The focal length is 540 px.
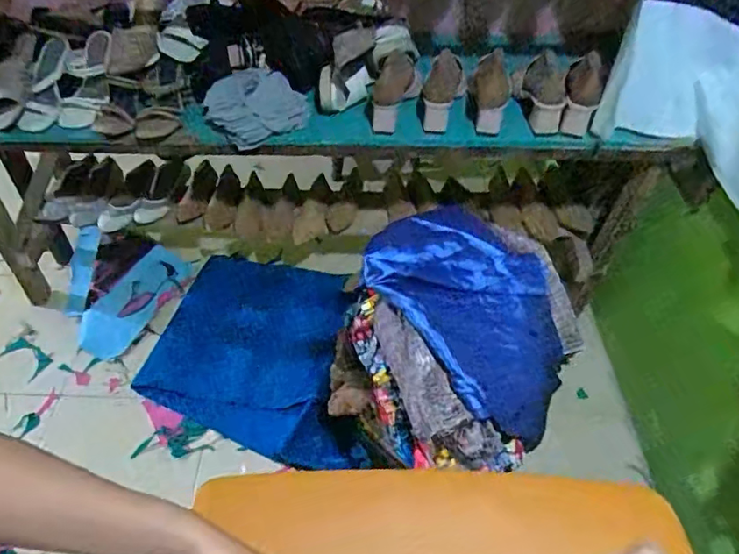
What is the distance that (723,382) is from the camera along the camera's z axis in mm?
1095

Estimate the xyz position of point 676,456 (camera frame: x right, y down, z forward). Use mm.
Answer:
(613, 360, 1136)

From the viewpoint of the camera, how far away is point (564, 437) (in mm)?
1318

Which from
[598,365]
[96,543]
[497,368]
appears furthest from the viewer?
[598,365]

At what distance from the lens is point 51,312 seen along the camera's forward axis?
1464 mm

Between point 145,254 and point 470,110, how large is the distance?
1.060 m

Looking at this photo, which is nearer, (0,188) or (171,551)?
(171,551)

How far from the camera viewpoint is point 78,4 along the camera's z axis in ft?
3.668

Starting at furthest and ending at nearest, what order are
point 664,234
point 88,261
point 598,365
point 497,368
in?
1. point 88,261
2. point 598,365
3. point 664,234
4. point 497,368

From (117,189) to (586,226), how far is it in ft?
4.179

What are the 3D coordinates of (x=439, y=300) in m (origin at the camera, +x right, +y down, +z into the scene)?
(0.104, 0.035, 0.820)

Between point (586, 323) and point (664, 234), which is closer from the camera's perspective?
point (664, 234)

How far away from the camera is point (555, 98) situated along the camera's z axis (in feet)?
3.423

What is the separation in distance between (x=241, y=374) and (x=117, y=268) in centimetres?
54.9

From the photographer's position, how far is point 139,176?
56.83 inches

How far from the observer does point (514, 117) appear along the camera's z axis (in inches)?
41.37

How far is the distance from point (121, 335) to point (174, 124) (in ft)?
2.148

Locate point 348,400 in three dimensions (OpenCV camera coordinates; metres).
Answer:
(-0.044, 0.253, 1.106)

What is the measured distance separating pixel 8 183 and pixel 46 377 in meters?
0.515

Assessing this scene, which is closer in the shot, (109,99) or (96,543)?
(96,543)

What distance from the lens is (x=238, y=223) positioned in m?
1.512

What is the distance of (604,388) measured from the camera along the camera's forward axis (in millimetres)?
1367

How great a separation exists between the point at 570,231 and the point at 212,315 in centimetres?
98.8
